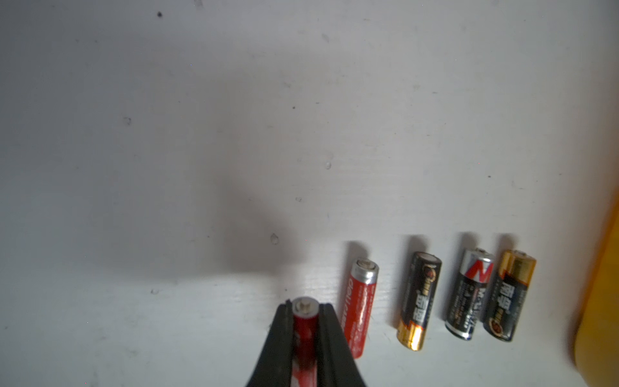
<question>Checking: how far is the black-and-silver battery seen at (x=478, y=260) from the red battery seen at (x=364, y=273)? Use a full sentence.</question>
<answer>The red battery seen at (x=364, y=273) lies at a distance from the black-and-silver battery seen at (x=478, y=260) of about 6.6 cm.</answer>
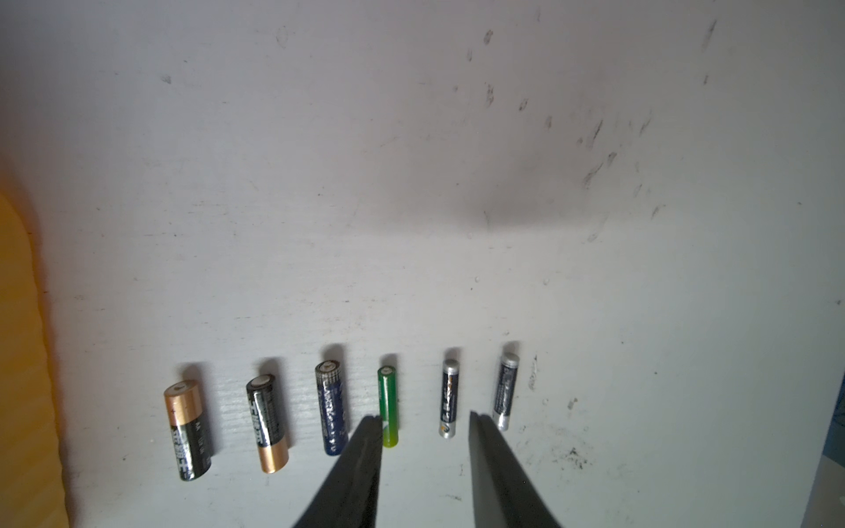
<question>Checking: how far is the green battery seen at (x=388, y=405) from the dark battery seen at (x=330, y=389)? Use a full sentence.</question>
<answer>The dark battery seen at (x=330, y=389) lies at a distance from the green battery seen at (x=388, y=405) of about 3.3 cm.</answer>
